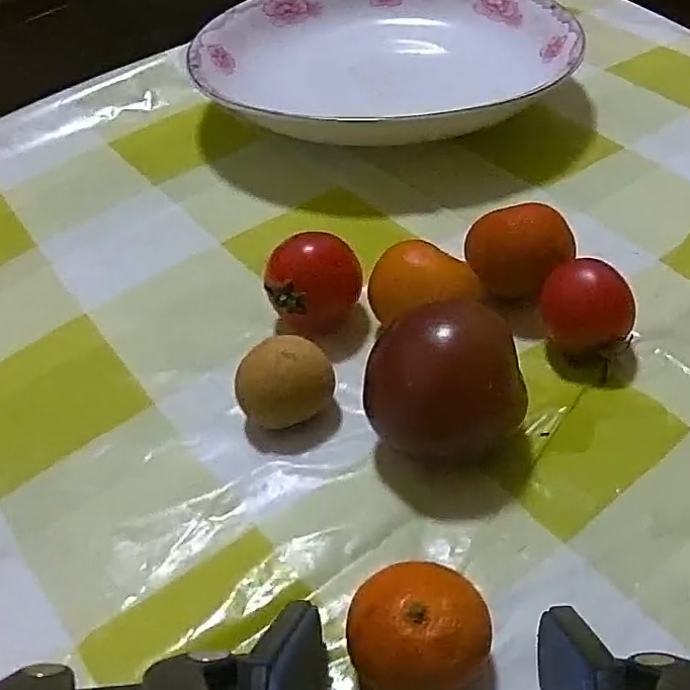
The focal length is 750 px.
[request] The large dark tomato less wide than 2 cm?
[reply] No.
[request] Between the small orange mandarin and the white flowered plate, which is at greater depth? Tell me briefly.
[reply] Probably the white flowered plate.
